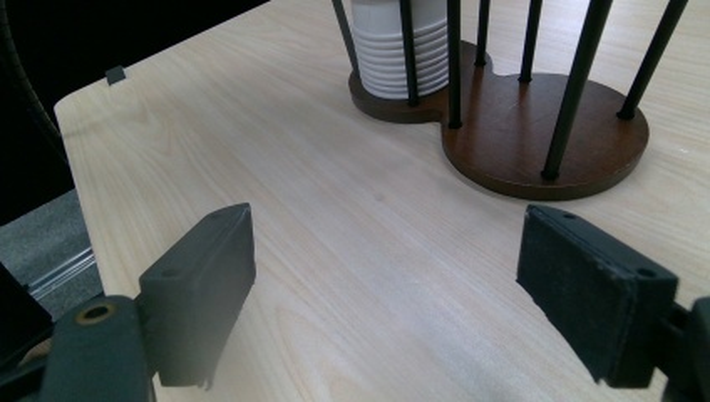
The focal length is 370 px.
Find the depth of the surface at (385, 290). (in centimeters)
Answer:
approximately 16.8 centimeters
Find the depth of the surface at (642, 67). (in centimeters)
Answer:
approximately 17.8 centimeters
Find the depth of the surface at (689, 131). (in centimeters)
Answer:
approximately 19.6 centimeters
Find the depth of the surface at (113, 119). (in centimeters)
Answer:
approximately 35.0 centimeters
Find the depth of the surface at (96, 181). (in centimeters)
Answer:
approximately 28.0 centimeters
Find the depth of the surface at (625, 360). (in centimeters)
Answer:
approximately 6.7 centimeters
